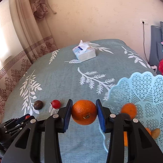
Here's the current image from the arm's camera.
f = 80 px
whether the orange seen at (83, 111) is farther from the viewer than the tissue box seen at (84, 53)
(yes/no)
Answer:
no
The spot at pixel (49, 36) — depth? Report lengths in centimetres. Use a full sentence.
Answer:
Relative to the camera, the spot at pixel (49, 36) sits at a depth of 95.7cm.
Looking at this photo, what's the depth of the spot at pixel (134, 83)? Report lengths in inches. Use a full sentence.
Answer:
From the viewpoint of this photo, the spot at pixel (134, 83) is 6.6in away.
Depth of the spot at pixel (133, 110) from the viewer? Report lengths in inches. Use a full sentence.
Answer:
Looking through the camera, the spot at pixel (133, 110) is about 5.0in away.
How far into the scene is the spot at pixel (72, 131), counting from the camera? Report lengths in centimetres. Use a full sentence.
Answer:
The z-distance from the camera to the spot at pixel (72, 131) is 16.4cm.
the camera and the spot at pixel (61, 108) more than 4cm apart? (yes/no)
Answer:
yes
